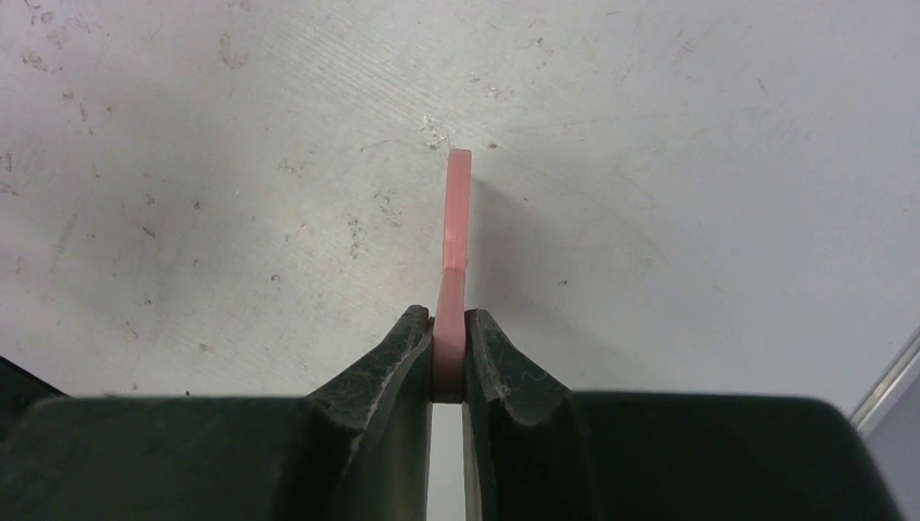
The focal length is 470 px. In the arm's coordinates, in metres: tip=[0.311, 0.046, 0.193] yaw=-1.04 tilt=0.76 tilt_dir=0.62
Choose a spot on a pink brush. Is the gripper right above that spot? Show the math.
Pink brush: pixel (456, 227)
Spot straight below the gripper: (447, 317)
Gap right in the image ≈ 0.000 m
Gap up in the image ≈ 0.027 m
Image right, in the arm's axes = (cos(yaw), sin(yaw)) = (cos(-1.04), sin(-1.04)) = (0.506, -0.862)
Image up, in the arm's axes = (-sin(yaw), cos(yaw)) = (0.862, 0.506)
Move = gap right · image right + gap up · image up = 0.000 · (0.506, -0.862) + 0.027 · (0.862, 0.506) = (0.023, 0.014) m
Target = tip + move = (0.311, 0.046) + (0.023, 0.014) = (0.334, 0.060) m
Distance to move = √(0.023² + 0.014²) = 0.027 m
Lined up (within 0.02 m)? 0.027 ≥ 0.02, so no
